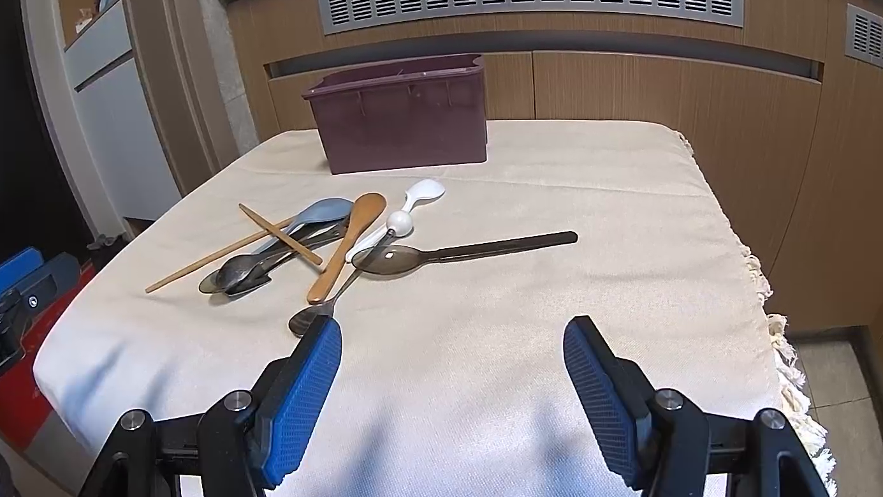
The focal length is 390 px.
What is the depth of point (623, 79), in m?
0.456
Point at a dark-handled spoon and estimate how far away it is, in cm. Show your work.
Pixel: (454, 253)
Opposite edges: (353, 262), (539, 249)
Size in the image = √((539 - 353)² + (262 - 249)²) = 186 px
Actual size ≈ 13.9 cm
Depth = focal length · actual size / size in the image = 390 · 13.9 / 186 = 29.1 cm
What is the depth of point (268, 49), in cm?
56.8
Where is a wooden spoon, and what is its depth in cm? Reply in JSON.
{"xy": [349, 245], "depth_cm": 31.0}
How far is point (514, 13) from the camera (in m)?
0.450
